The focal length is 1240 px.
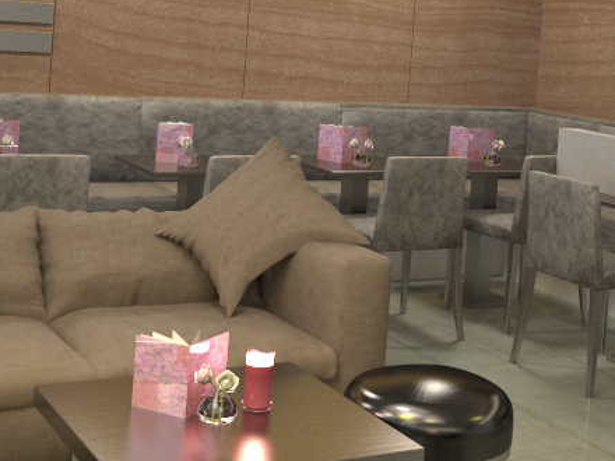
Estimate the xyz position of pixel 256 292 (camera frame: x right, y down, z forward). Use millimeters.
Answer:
(-157, 189, 3976)

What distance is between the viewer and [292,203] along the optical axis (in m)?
3.79

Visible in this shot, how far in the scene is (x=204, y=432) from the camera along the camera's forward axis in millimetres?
2747

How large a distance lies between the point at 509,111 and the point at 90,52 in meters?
2.32

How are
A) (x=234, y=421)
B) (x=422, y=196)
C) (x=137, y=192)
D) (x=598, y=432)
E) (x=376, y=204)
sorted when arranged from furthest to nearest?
(x=376, y=204), (x=137, y=192), (x=422, y=196), (x=598, y=432), (x=234, y=421)

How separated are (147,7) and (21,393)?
306 centimetres

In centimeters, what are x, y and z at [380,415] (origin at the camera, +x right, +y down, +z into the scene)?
(17, 42, 296)

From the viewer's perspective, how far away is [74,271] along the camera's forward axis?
3.70 m

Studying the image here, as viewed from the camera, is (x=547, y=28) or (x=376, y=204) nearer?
(x=376, y=204)

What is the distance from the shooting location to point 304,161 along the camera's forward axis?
5433mm

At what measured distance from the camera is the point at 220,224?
12.4ft

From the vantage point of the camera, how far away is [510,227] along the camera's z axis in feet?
17.6

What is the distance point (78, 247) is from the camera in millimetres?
3736

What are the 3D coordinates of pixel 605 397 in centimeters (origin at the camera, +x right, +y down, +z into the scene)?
(108, 60, 454)

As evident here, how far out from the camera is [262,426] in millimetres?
2799

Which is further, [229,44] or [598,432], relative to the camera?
[229,44]

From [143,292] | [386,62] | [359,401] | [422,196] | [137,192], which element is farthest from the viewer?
[386,62]

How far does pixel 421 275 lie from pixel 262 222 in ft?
8.71

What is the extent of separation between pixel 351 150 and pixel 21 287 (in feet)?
7.11

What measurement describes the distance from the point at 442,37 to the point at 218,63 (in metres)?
1.31

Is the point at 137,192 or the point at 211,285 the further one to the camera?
the point at 137,192

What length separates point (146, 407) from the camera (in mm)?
2873

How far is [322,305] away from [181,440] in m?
1.01
